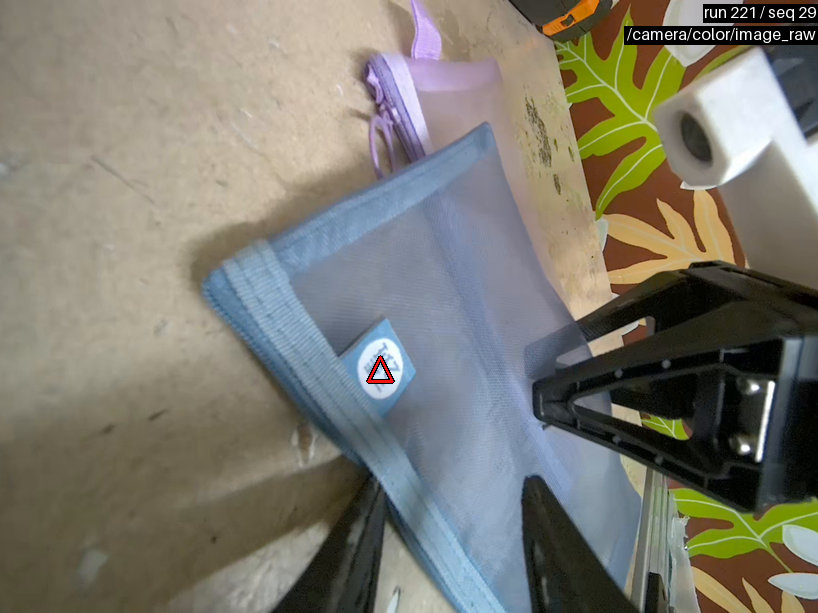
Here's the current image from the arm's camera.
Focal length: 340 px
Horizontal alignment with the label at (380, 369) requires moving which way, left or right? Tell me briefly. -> Left, as far as I can tell.
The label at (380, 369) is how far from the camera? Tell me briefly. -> 10.1 cm from the camera.
